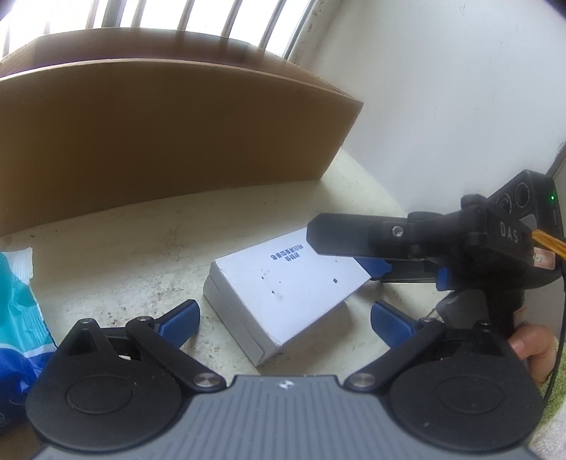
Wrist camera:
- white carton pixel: (283, 287)
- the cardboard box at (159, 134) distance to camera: 0.162 m
